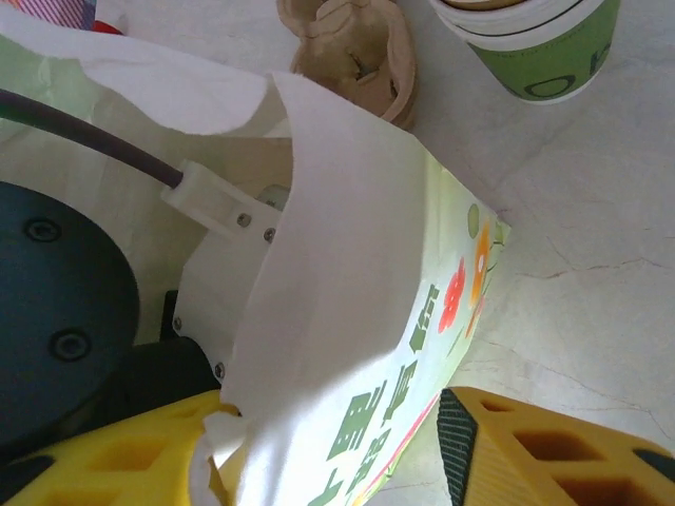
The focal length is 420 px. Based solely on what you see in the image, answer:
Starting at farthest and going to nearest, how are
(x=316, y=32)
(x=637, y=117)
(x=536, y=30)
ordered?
(x=316, y=32) > (x=637, y=117) > (x=536, y=30)

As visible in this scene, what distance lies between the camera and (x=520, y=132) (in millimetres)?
282

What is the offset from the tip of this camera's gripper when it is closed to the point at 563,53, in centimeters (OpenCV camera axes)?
(11.4, -13.5, 11.2)

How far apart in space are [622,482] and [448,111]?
0.970 feet

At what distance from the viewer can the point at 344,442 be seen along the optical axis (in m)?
0.096

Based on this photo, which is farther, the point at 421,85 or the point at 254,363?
the point at 421,85

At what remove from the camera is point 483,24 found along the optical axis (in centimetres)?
17.7

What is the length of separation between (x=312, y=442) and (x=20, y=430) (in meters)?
0.050

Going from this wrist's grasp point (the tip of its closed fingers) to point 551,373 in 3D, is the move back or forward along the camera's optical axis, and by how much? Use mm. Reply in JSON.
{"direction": "forward", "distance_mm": 168}

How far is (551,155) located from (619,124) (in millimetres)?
40

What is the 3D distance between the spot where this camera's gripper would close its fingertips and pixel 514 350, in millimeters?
219

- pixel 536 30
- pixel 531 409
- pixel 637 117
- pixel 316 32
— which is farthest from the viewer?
pixel 316 32

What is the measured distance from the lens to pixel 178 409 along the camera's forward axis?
0.262ft

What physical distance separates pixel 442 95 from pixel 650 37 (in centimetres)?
12.7

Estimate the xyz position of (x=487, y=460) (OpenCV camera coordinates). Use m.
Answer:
(0.025, 0.033, 0.066)

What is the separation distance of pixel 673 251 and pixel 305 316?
0.816 feet

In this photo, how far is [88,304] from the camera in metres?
0.082

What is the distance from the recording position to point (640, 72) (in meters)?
0.247

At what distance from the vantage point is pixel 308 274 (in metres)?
0.082

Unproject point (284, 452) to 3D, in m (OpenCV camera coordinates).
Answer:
(-0.009, 0.038, 0.078)

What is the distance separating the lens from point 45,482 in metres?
0.057

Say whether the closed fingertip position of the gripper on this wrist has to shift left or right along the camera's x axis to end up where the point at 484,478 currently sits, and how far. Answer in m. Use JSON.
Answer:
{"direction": "right", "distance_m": 0.023}

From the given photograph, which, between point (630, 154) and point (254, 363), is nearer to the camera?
point (254, 363)

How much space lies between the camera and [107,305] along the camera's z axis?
84mm

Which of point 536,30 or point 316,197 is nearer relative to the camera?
point 316,197

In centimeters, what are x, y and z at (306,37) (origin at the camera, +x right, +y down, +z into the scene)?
(-2.1, -17.4, 33.0)
